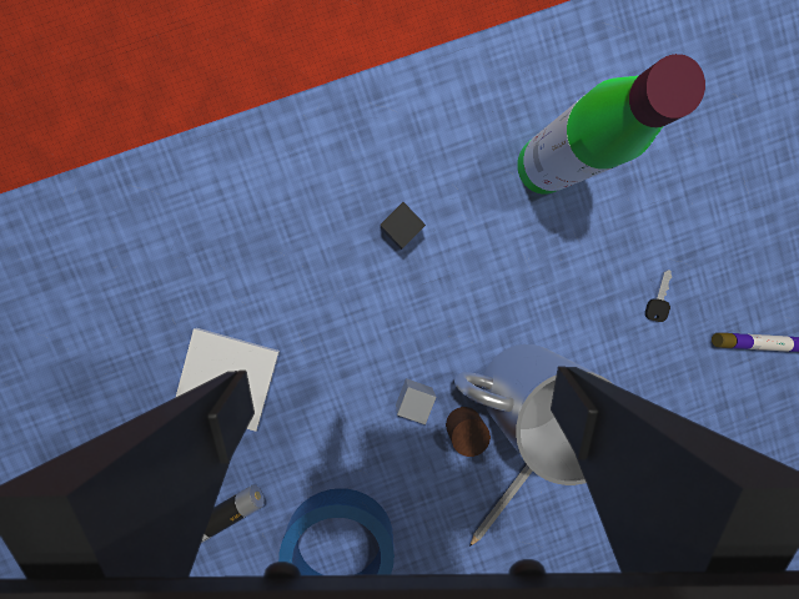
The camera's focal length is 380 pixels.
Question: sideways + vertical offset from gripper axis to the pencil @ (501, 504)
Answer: Right: 9.3 cm / down: 24.0 cm

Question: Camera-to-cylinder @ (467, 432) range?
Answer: 32.0 cm

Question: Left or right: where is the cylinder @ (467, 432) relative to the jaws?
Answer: Right

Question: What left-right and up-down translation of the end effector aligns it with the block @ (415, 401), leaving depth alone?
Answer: Right: 1.2 cm / down: 13.2 cm

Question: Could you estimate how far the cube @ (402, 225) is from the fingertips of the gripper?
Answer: 20.8 cm

